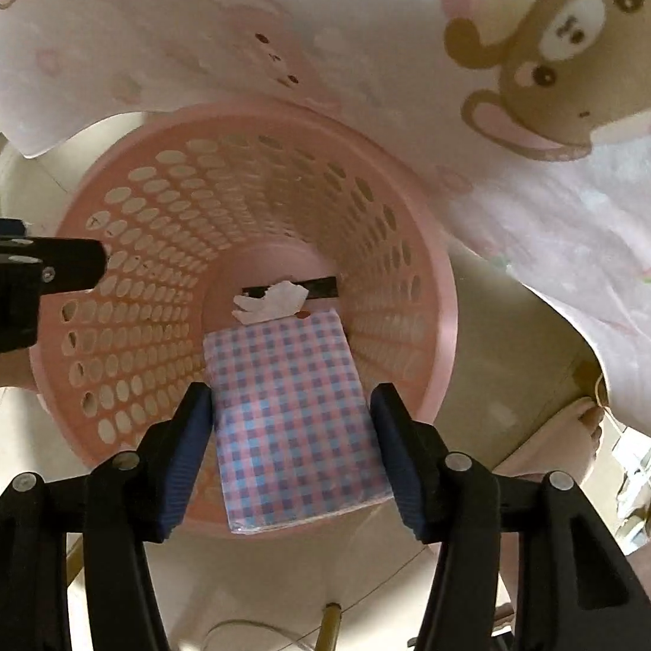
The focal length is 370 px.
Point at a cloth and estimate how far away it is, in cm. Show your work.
Pixel: (294, 434)
Opposite edges: (215, 435), (366, 406)
Size in the image = sqrt((366 - 215)^2 + (435 - 406)^2) = 154 px
Actual size: about 5.0 cm
Distance from the camera = focal length * actual size / size in the image = 370 * 5.0 / 154 = 12.0 cm
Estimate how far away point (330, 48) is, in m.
0.09
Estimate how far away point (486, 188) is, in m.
0.12
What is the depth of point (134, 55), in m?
0.16
